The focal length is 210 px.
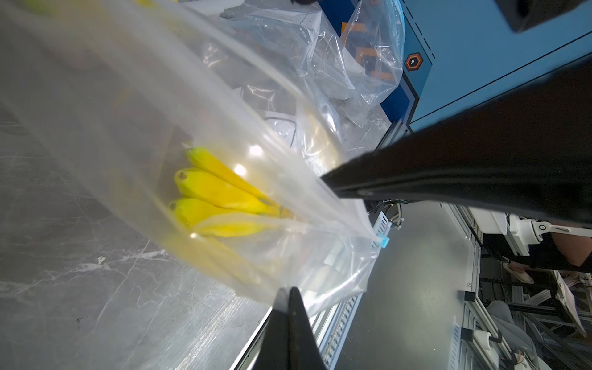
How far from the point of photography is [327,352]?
1.116 feet

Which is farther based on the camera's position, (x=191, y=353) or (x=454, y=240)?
(x=454, y=240)

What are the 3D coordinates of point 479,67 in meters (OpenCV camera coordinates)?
(0.477, -0.269, 0.520)

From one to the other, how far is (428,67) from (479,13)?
132 millimetres

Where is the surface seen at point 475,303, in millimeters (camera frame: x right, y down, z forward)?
(563, 344, 625)

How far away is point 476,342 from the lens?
56.7cm

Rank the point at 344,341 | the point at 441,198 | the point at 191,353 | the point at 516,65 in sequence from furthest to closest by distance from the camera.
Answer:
the point at 516,65 > the point at 344,341 > the point at 191,353 > the point at 441,198

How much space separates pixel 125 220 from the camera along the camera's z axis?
0.796ft

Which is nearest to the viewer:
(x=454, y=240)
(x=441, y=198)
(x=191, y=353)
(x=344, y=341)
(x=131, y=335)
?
(x=441, y=198)

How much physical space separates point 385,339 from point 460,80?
0.63m

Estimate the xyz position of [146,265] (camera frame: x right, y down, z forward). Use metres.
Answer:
(-0.167, 0.092, 0.243)

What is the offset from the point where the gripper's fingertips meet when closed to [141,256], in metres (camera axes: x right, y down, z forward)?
(-0.173, 0.031, 0.147)

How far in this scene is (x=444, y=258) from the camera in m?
0.63

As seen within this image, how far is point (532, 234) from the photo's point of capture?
3.215 ft

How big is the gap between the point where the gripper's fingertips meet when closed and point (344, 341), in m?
0.36

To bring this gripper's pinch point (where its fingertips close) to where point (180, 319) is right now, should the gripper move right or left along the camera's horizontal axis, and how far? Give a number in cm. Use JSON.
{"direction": "left", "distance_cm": 13.0}

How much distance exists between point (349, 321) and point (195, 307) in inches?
10.76

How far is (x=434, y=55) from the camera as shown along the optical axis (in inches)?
22.03

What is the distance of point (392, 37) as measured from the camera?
0.49 meters

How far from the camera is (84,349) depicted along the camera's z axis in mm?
202

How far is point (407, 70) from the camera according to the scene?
0.61 m

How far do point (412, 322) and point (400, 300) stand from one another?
0.06 metres

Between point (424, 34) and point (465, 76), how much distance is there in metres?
0.15

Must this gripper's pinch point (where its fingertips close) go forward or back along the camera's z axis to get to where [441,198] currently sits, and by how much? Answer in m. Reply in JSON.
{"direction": "back", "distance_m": 0.033}

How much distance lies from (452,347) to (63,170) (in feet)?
2.78

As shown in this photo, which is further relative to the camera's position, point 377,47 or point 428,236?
point 428,236
